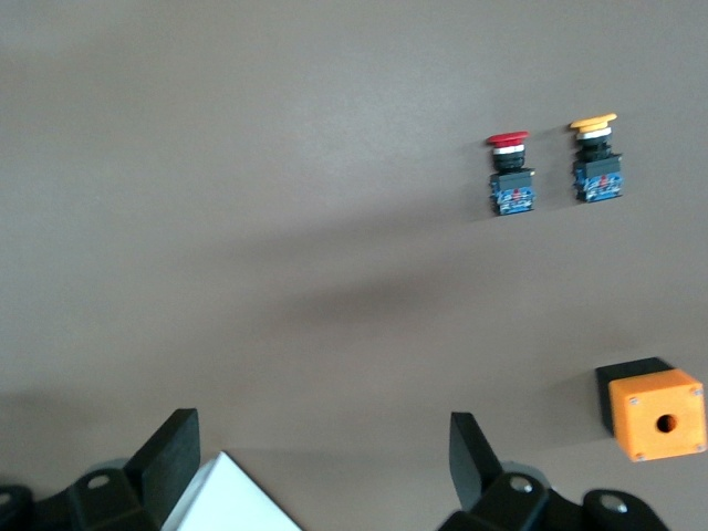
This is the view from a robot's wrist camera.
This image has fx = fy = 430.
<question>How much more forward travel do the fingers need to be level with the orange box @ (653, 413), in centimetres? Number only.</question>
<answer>24.9</answer>
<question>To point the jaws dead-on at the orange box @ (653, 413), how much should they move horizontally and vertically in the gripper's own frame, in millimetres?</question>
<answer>312 right, then 117 down</answer>
